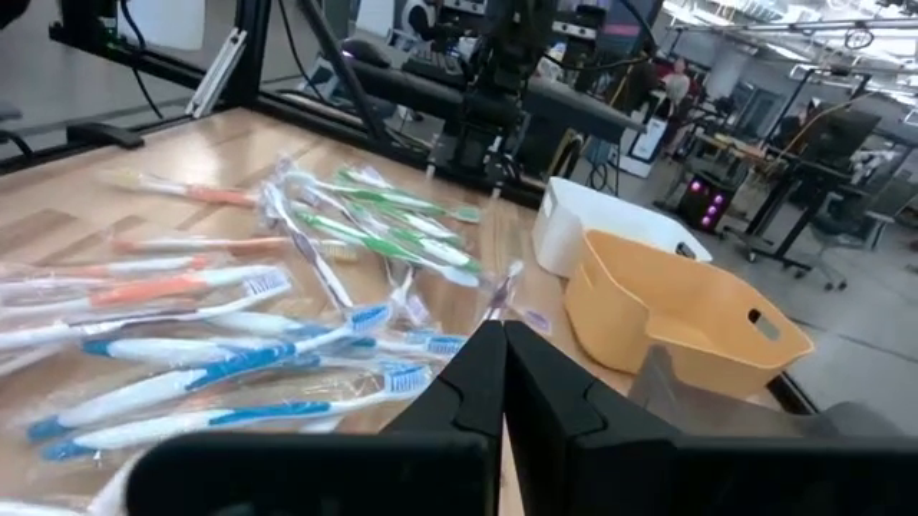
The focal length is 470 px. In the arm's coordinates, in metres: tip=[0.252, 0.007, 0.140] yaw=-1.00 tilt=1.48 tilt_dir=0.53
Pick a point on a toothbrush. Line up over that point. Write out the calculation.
Toothbrush: at (406, 381)
Spot straight below the gripper: below the picture
Gap right in the picture: about 0.004 m
Gap up in the picture: about 0.143 m
Picture right, in the arm's axes = (cos(yaw), sin(yaw)) = (cos(-1.00), sin(-1.00)) = (0.540, -0.841)
Picture up, in the arm's axes = (-sin(yaw), cos(yaw)) = (0.841, 0.540)
Move = gap right * picture right + gap up * picture up = 0.004 * (0.540, -0.841) + 0.143 * (0.841, 0.540) = (0.122, 0.074) m
New position = tip + move = (0.252, 0.007) + (0.122, 0.074) = (0.374, 0.081) m
Distance to move = sqrt(0.122^2 + 0.074^2) = 0.143 m
Lined up before moving (within 0.02 m)? 0.143 >= 0.02, so no
